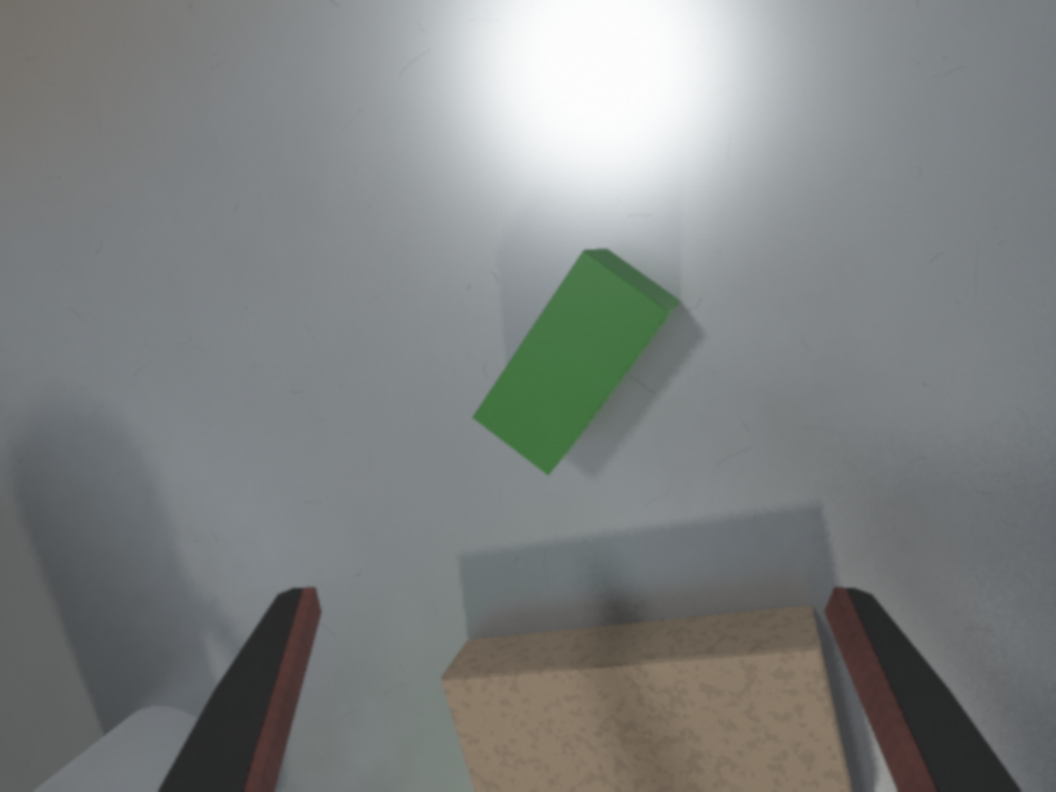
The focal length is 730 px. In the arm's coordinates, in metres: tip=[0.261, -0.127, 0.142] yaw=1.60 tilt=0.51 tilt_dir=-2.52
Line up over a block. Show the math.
Block: pixel (575, 357)
Where the gripper would land: (655, 431)
Offset right in the image ≈ -0.019 m
Offset up in the image ≈ 0.028 m
Image right, in the arm's axes = (cos(yaw), sin(yaw)) = (cos(1.60), sin(1.60)) = (-0.029, 1.000)
Image up, in the arm's axes = (-sin(yaw), cos(yaw)) = (-1.000, -0.029)
Move = offset right × image right + offset up × image up = -0.019 × (-0.029, 1.000) + 0.028 × (-1.000, -0.029) = (-0.027, -0.020) m
New position = tip + move = (0.261, -0.127) + (-0.027, -0.020) = (0.234, -0.147) m
Distance to move = √((-0.027)² + (-0.020)²) = 0.034 m
Lined up before moving (within 0.02 m)? 0.034 ≥ 0.02, so no
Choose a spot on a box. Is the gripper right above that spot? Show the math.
Box: pixel (650, 708)
Where the gripper would land: (655, 431)
Offset right in the image ≈ 0.005 m
Offset up in the image ≈ -0.080 m
Image right, in the arm's axes = (cos(yaw), sin(yaw)) = (cos(1.60), sin(1.60)) = (-0.029, 1.000)
Image up, in the arm's axes = (-sin(yaw), cos(yaw)) = (-1.000, -0.029)
Move = offset right × image right + offset up × image up = 0.005 × (-0.029, 1.000) + (-0.080) × (-1.000, -0.029) = (0.080, 0.007) m
New position = tip + move = (0.261, -0.127) + (0.080, 0.007) = (0.341, -0.120) m
Distance to move = √(0.080² + 0.007²) = 0.080 m
Lined up (within 0.02 m)? 0.080 ≥ 0.02, so no
